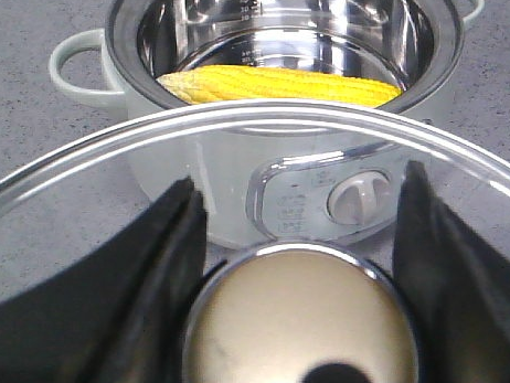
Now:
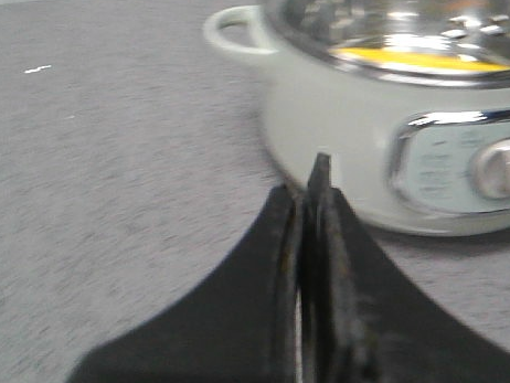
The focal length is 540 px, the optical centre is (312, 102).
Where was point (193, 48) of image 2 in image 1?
[53, 48]
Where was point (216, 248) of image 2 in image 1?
hidden
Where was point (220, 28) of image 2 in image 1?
[64, 61]
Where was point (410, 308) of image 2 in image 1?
on the gripper
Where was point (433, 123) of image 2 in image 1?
[284, 168]
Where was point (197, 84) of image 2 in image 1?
[58, 94]
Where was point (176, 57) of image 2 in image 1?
[33, 62]
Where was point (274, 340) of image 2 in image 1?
on the gripper
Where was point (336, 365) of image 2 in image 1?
on the gripper
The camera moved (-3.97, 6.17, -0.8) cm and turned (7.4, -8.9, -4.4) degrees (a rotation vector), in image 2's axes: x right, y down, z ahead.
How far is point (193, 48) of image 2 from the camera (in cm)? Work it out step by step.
Match in image 1: (53, 48)
Lens distortion: small
Corrected for the turn = (53, 48) rotated by (-7.4, 8.9, 4.4) degrees = (153, 104)
Disparity in y = 104 - 48 = 56 px
Pixels from centre = 104 - 102 = 2 px
Depth = (focal length * move down - pixels from centre * move ahead) / disparity = (540 * 6.17 - 2 * (-0.8)) / 56 = (3331.8 - (-1.6)) / 56 = 3333.4 / 56 = 59.5 cm
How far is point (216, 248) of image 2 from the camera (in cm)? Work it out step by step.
Match in image 1: hidden, so can't triangulate
Estimated depth ≈ 36.3 cm
